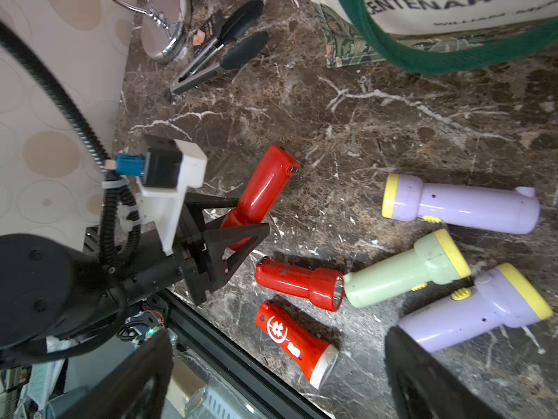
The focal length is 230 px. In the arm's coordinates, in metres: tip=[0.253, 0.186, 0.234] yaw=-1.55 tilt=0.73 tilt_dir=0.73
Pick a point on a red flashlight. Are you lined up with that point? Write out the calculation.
Red flashlight: at (312, 352)
Going straight down, the gripper lands at: (367, 267)
Offset right in the image ≈ -0.063 m
Offset up in the image ≈ -0.098 m
Image right, in the arm's axes = (cos(yaw), sin(yaw)) = (cos(-1.55), sin(-1.55)) = (0.021, -1.000)
Image up, in the arm's axes = (-sin(yaw), cos(yaw)) = (1.000, 0.021)
Move = offset right × image right + offset up × image up = -0.063 × (0.021, -1.000) + (-0.098) × (1.000, 0.021) = (-0.099, 0.061) m
Target = tip + move = (0.253, 0.186) + (-0.099, 0.061) = (0.154, 0.247) m
Distance to move = √((-0.099)² + 0.061²) = 0.116 m
Lined up (within 0.02 m)? 0.116 ≥ 0.02, so no
